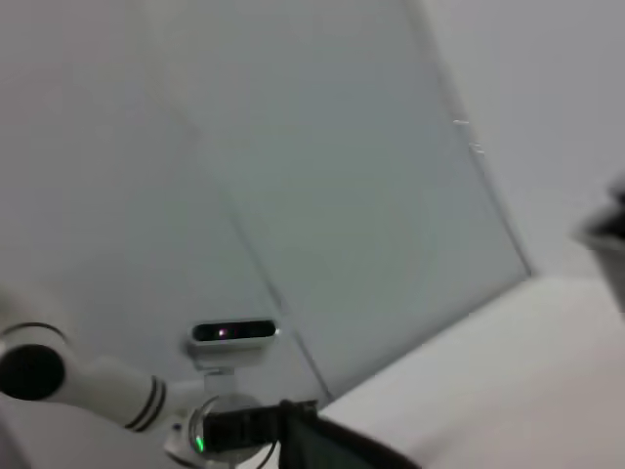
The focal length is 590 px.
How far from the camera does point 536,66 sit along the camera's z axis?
2.520 ft

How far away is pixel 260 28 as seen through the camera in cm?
86.4

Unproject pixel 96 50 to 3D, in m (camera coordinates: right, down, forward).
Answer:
(-0.301, -0.252, 0.808)

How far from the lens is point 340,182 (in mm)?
902

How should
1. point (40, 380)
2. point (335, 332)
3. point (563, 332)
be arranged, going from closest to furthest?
point (40, 380) < point (563, 332) < point (335, 332)

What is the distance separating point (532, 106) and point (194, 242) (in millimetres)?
504

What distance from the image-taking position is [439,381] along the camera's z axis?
2.509 ft

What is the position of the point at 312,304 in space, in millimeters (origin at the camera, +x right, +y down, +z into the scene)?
(-9, 103, 895)

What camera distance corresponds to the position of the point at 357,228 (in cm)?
91.1

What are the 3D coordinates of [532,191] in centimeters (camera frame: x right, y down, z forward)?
(32.1, -6.8, 89.2)

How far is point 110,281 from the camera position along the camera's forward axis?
81.8 centimetres

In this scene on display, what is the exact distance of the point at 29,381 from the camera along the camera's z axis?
1.705ft

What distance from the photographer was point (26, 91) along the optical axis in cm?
78.7

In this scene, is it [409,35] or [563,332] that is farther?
[409,35]

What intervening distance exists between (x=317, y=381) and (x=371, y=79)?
1.539 feet

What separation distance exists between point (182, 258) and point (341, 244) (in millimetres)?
238

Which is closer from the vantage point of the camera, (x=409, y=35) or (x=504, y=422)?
(x=504, y=422)

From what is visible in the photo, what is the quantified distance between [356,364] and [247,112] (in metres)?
0.416

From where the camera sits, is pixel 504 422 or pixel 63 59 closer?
pixel 504 422

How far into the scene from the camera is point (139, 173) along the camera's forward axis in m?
0.826

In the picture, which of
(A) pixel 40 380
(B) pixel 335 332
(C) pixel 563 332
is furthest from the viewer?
(B) pixel 335 332

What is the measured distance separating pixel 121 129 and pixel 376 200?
0.385 metres

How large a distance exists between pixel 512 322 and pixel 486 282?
14.1cm
